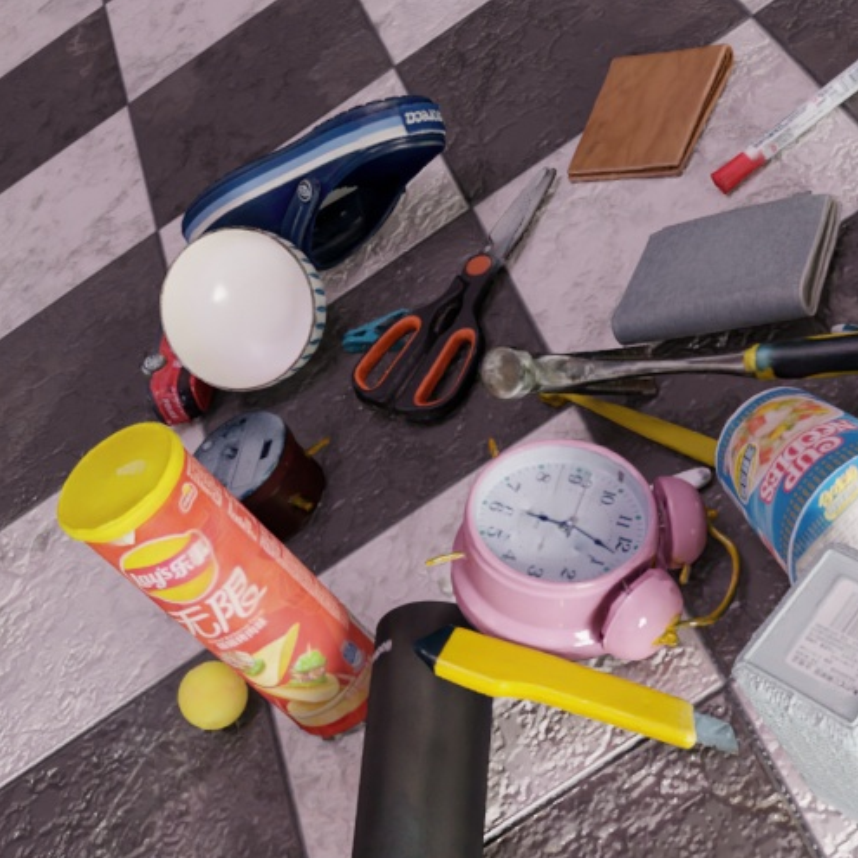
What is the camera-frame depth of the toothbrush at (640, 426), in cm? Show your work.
Edge pixels: (544, 394), (714, 461)
Real size parallel to the image plane ~ 10.9 cm
Apparent size = sqrt((714 - 544)**2 + (461 - 394)**2) = 183 px
Focal length ~ 1590 px
Depth = focal length * real size / apparent size = 1590 * 10.9 / 183 = 94.7 cm
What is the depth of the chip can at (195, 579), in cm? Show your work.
Edge pixels: (81, 458), (367, 697)
Real size parallel to the image plane ~ 20.2 cm
Apparent size = sqrt((367 - 81)**2 + (697 - 458)**2) = 373 px
Depth = focal length * real size / apparent size = 1590 * 20.2 / 373 = 86.1 cm
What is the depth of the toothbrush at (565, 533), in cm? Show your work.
Edge pixels: (457, 535), (710, 535)
Real size parallel to the image plane ~ 14.6 cm
Apparent size = 710 - 457 = 253 px
Depth = focal length * real size / apparent size = 1590 * 14.6 / 253 = 91.8 cm
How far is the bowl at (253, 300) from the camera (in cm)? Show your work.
Edge pixels: (159, 309), (326, 309)
Real size parallel to the image plane ~ 12.1 cm
Apparent size = 326 - 159 = 167 px
Depth = focal length * real size / apparent size = 1590 * 12.1 / 167 = 115.2 cm
